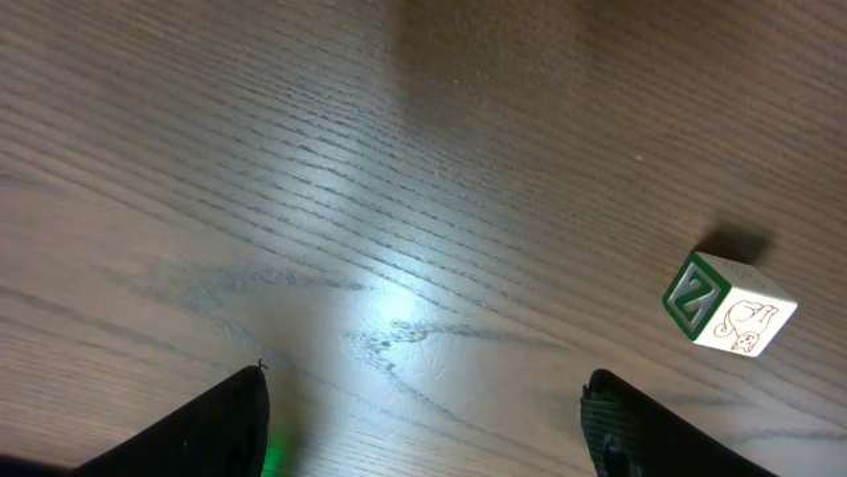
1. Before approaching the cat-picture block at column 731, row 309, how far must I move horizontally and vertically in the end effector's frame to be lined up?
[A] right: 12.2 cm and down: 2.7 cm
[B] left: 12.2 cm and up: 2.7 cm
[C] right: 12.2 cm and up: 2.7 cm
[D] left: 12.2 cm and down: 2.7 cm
A
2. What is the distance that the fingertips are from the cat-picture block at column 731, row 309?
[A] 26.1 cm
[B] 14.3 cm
B
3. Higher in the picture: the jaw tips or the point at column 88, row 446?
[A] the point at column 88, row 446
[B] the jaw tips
B
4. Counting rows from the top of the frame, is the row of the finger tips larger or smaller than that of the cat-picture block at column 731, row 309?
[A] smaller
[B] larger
B
